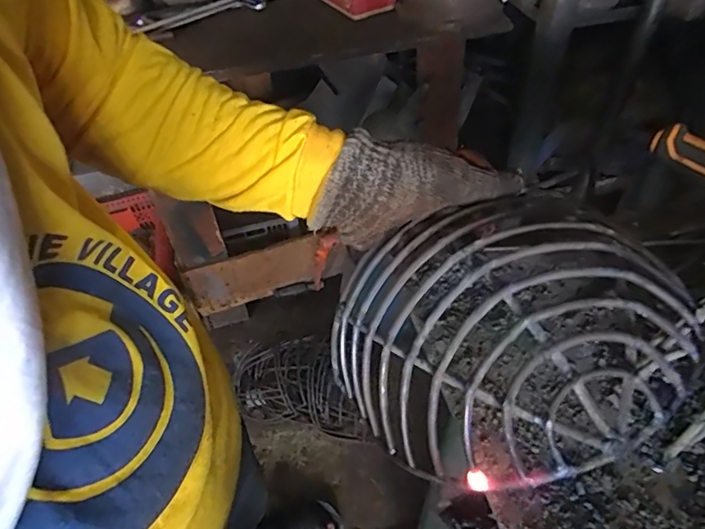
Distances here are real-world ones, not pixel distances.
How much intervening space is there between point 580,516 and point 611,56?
1.28m

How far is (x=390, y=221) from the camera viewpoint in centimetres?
36.7

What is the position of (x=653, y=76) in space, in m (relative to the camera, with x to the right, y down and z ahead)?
(0.710, -0.445, 1.236)

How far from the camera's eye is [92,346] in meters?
0.24

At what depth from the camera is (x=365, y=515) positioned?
1133 millimetres

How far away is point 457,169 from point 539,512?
0.22 m

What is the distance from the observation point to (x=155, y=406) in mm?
262

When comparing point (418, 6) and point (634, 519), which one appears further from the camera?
point (418, 6)

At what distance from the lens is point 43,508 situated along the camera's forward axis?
21.0cm

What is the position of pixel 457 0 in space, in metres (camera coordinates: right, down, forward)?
(0.201, -0.511, 0.992)

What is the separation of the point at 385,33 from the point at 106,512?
1.11 metres

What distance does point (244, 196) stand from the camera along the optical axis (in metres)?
0.37

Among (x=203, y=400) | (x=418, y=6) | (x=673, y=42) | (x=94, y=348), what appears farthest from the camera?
(x=673, y=42)

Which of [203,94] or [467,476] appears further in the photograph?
[203,94]

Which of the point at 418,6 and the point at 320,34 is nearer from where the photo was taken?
the point at 418,6

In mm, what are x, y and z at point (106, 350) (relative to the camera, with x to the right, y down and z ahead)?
(-123, 43, 249)

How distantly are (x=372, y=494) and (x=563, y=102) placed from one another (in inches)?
43.89

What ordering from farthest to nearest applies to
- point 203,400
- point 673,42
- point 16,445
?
1. point 673,42
2. point 203,400
3. point 16,445

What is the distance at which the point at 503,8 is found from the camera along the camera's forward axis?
111.0cm

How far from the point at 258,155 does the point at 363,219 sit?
8.7cm

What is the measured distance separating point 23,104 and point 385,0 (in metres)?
1.06

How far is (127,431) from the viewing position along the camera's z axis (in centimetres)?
24.5

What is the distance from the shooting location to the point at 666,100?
1224 mm
